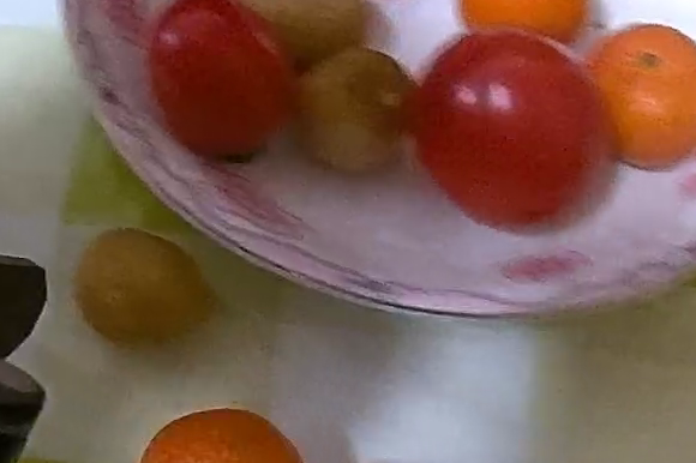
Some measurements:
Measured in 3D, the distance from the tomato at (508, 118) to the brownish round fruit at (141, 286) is 8.2 cm.
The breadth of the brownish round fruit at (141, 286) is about 2.7 cm.
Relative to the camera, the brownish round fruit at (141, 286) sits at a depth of 18.8 cm.
